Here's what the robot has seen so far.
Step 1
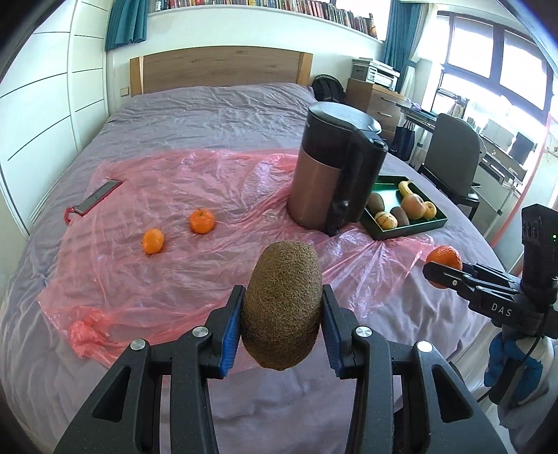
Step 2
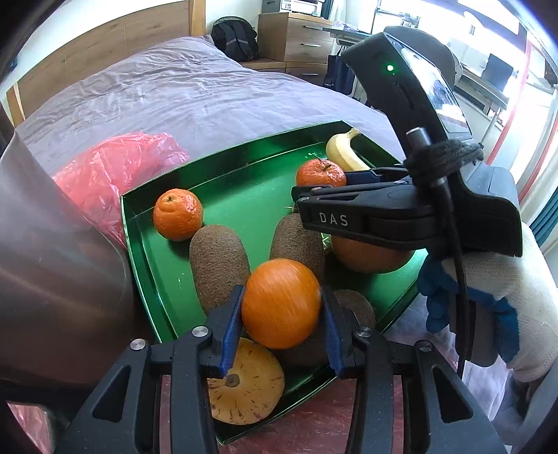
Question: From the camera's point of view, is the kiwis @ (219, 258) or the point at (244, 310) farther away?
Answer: Depth comparison of the point at (244, 310) and the kiwis @ (219, 258): the farther is the kiwis @ (219, 258).

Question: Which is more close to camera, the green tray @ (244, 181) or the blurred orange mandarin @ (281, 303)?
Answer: In this photo, of the green tray @ (244, 181) and the blurred orange mandarin @ (281, 303), the one closer to the camera is the blurred orange mandarin.

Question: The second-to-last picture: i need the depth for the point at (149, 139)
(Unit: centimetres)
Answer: The camera sees the point at (149, 139) at a depth of 68.1 cm.

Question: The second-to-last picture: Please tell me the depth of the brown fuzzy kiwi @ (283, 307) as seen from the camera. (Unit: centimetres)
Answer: In camera coordinates, the brown fuzzy kiwi @ (283, 307) has a depth of 9.3 cm.

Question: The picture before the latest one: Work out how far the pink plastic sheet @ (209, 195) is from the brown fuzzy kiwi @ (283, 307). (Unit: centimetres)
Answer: Between the pink plastic sheet @ (209, 195) and the brown fuzzy kiwi @ (283, 307), the distance is 39.9 cm.

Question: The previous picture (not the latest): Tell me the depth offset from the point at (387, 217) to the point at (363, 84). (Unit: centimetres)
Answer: The additional distance from the camera to the point at (363, 84), beyond the point at (387, 217), is 107.4 cm.

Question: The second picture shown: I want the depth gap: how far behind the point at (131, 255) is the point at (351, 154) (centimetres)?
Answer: Compared with the point at (131, 255), the point at (351, 154) is farther from the lens by 8.9 cm.

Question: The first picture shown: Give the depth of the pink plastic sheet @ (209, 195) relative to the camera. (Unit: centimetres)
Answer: Measured from the camera, the pink plastic sheet @ (209, 195) is 44.2 cm away.

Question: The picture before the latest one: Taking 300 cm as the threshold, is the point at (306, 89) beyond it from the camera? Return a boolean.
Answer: False

